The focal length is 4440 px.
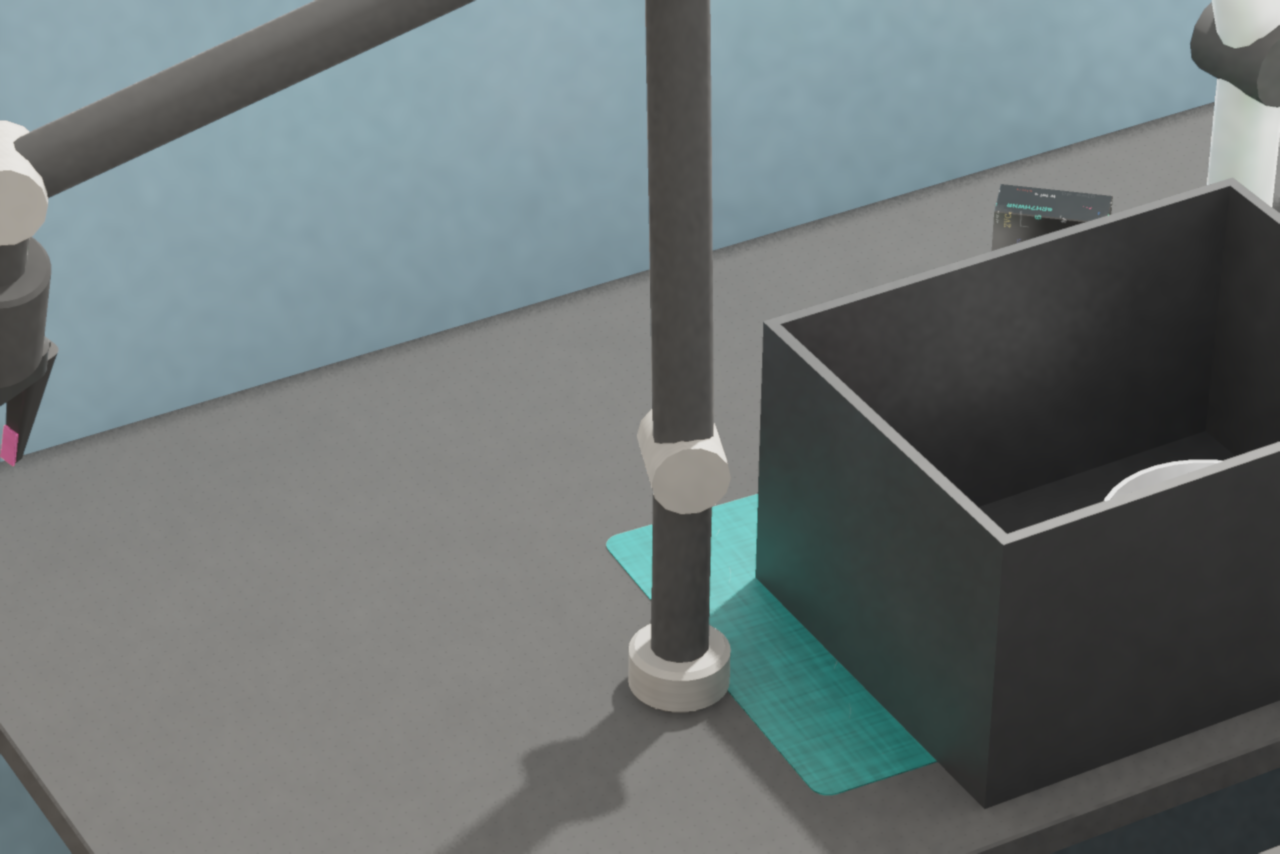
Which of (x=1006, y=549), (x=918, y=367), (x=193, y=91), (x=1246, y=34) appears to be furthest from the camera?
(x=1246, y=34)

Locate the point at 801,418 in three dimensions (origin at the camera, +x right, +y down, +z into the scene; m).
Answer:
(0.111, -0.006, 3.066)

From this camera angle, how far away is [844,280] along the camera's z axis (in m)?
3.53

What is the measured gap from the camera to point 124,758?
3024 millimetres

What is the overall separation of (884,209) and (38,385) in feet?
3.17

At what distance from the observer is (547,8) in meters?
3.36

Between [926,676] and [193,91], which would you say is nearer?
[193,91]

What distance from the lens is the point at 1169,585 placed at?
296.6 centimetres

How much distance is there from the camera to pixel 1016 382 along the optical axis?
3.22 meters

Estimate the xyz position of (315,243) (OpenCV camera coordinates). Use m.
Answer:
(-0.245, -0.139, 3.358)

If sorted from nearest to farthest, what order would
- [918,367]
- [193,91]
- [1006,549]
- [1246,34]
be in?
1. [193,91]
2. [1006,549]
3. [918,367]
4. [1246,34]

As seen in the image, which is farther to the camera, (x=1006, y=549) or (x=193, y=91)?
(x=1006, y=549)

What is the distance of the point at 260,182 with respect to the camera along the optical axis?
10.835 ft

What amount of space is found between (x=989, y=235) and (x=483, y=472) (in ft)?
1.72

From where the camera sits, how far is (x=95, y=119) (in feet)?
8.81

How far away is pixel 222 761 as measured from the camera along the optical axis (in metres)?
3.02

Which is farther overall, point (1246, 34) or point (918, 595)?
point (1246, 34)

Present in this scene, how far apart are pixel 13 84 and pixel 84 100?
0.196 feet

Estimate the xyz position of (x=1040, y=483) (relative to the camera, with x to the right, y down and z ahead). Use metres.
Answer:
(0.297, 0.042, 3.292)

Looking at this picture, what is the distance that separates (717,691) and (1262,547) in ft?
1.27

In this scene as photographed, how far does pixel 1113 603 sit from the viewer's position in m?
2.95

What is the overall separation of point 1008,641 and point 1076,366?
39.0cm

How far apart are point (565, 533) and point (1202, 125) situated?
2.606ft
